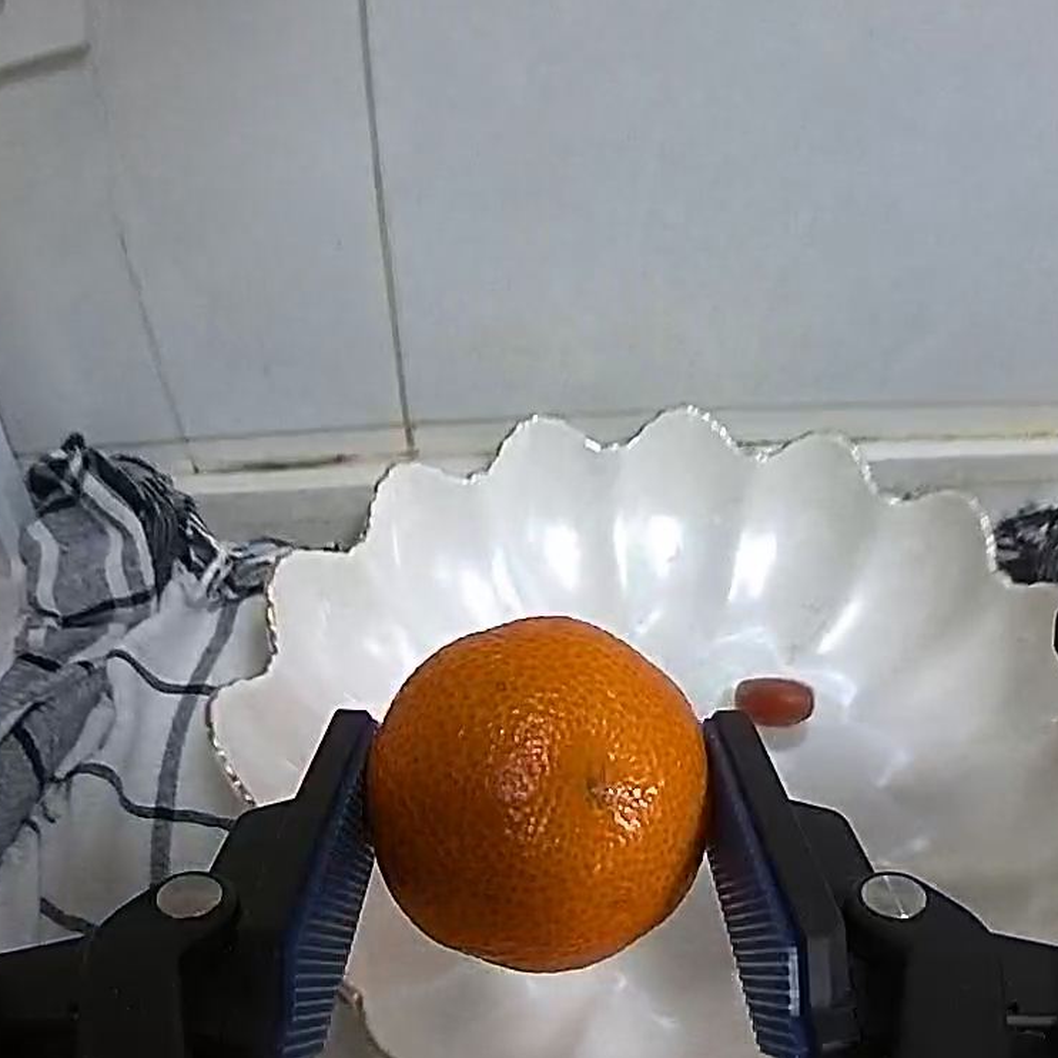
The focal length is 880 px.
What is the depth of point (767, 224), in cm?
33.3
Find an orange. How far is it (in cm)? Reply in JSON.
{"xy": [536, 776], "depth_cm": 9.4}
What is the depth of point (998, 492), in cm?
40.0
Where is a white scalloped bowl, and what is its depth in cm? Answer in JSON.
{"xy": [973, 770], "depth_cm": 27.2}
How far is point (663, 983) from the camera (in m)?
0.232
